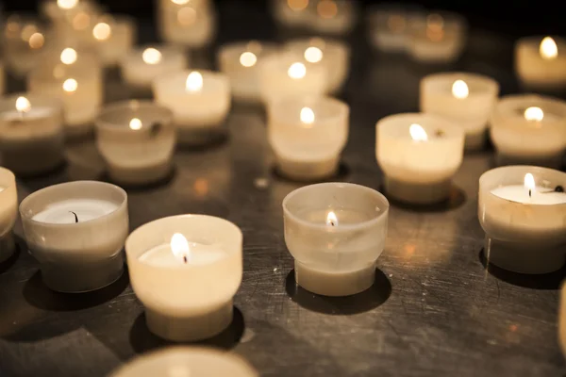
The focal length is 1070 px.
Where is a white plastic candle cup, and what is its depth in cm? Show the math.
Position in the image: (186, 274)
Endpoints: (183, 215), (189, 340)
Size in pixels = √((189 - 183)² + (340 - 215)²) = 125 px
True size ≈ 6.0 cm
Depth = focal length · true size / size in pixels = 1070 · 6.0 / 125 = 51.4 cm
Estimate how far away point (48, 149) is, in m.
0.690
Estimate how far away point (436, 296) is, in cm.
54.3
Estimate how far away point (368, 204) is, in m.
0.568
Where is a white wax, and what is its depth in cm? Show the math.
Position in the image: (76, 207)
Endpoints: (32, 218), (117, 205)
Size in pixels = √((117 - 32)² + (218 - 205)²) = 86 px
True size ≈ 4.7 cm
Depth = focal length · true size / size in pixels = 1070 · 4.7 / 86 = 58.5 cm
